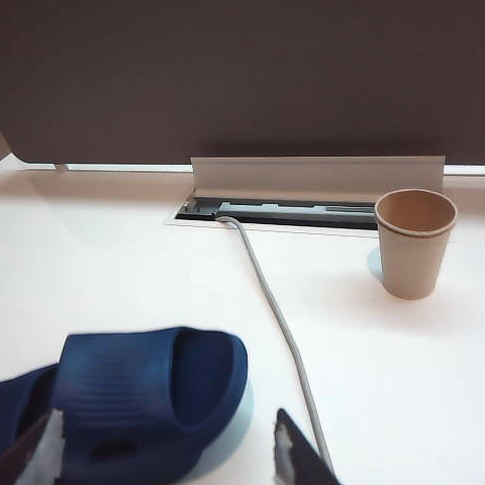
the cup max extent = 5 in
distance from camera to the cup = 19 in
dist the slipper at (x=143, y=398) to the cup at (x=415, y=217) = 13 in
